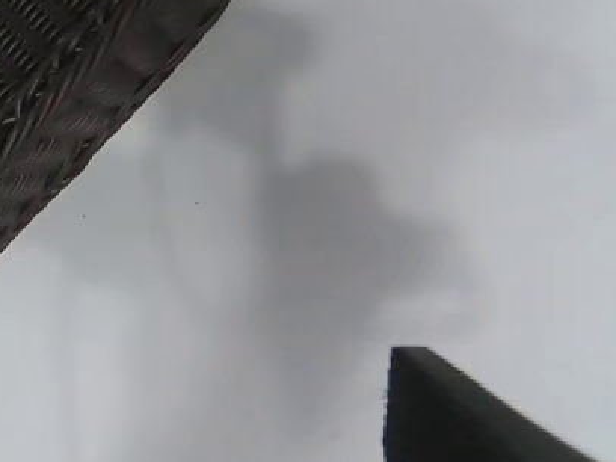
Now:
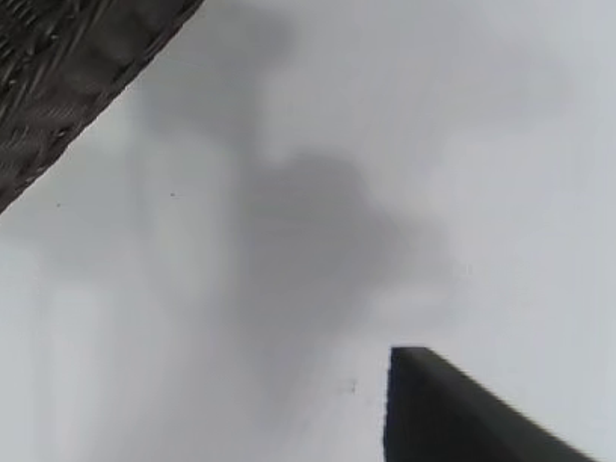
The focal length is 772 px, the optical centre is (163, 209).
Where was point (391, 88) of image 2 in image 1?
[412, 92]
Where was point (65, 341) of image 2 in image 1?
[88, 347]
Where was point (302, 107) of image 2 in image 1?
[322, 113]
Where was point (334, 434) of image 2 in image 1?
[355, 440]
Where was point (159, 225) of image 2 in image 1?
[180, 231]
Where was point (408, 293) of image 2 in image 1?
[430, 299]
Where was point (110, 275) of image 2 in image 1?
[132, 281]
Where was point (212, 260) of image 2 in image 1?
[232, 266]
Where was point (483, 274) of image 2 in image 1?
[506, 279]
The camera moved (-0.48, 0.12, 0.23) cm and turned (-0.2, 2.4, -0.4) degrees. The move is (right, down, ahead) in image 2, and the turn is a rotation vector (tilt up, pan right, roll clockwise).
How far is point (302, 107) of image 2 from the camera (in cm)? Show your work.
Match in image 1: (322, 113)
Lens distortion: small
With the camera's turn undone = (322, 113) rotated by (0.2, -2.4, 0.4) degrees = (289, 112)
Parallax in x = 289 - 302 = -13 px
Pixels from centre = 289 - 163 = 126 px
Depth = (focal length × move right - pixels from centre × move ahead) / parallax = (772 × (-0.48) - 126 × 0.23) / (-13) = (-370.56 - 28.98) / (-13) = -399.54 / (-13) = 30.7 cm
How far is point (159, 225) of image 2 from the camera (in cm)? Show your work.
Match in image 1: (180, 231)
Lens distortion: small
With the camera's turn undone = (180, 231) rotated by (0.2, -2.4, 0.4) degrees = (148, 228)
Parallax in x = 148 - 159 = -11 px
Pixels from centre = 148 - 163 = -15 px
Depth = (focal length × move right - pixels from centre × move ahead) / parallax = (772 × (-0.48) - (-15) × 0.23) / (-11) = (-370.56 - (-3.45)) / (-11) = -367.11 / (-11) = 33.4 cm
